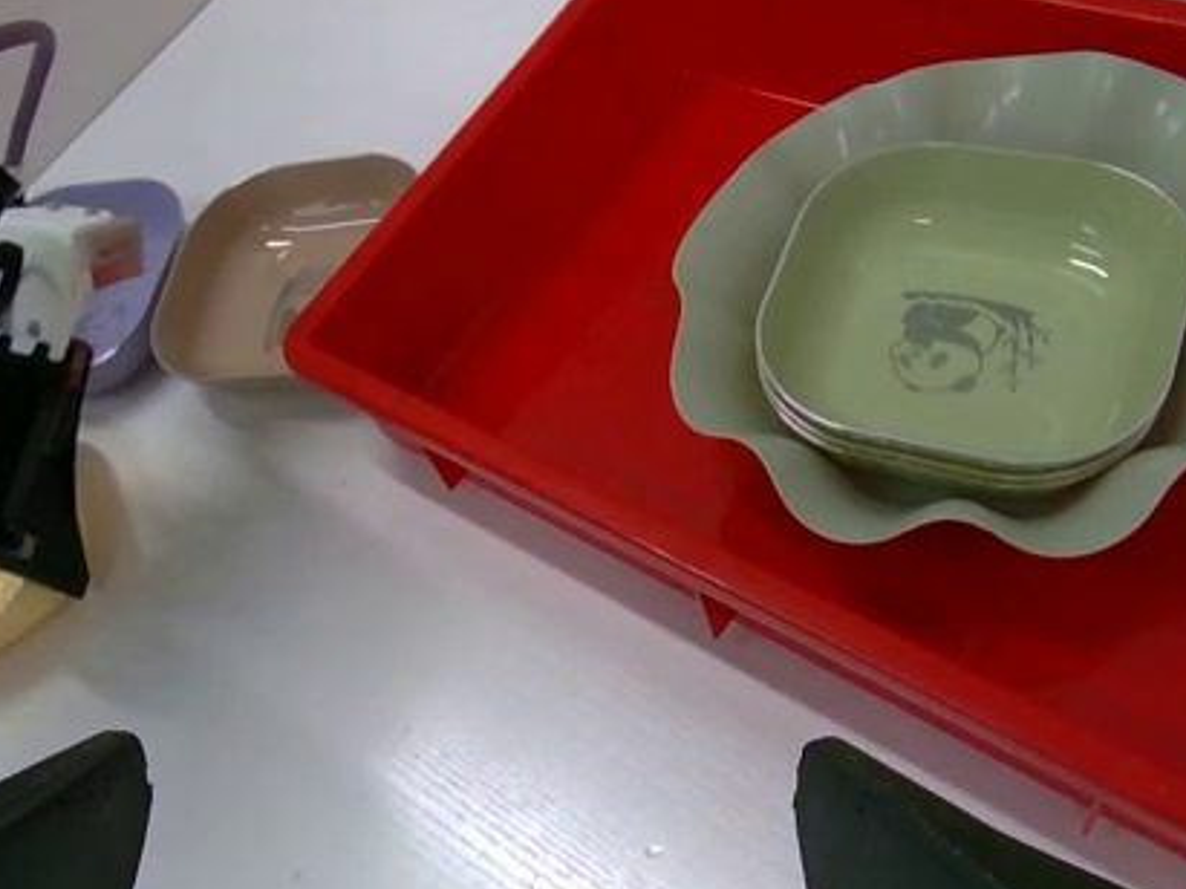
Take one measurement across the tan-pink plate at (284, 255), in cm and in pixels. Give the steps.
Physical size ≈ 14.4 cm
Opposite edges: (193, 380), (329, 158)
Size in pixels = √((329 − 193)² + (380 − 158)²) = 260 px
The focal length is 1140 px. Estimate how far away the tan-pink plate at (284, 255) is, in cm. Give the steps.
Depth = focal length × physical size / size in pixels = 1140 × 14.4 / 260 = 63.1 cm
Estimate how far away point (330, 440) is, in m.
0.56
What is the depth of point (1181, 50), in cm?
42.1
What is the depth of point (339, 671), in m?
0.50
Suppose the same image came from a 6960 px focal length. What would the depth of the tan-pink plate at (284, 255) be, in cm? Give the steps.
Depth = focal length × physical size / size in pixels = 6960 × 14.4 / 260 = 385.5 cm
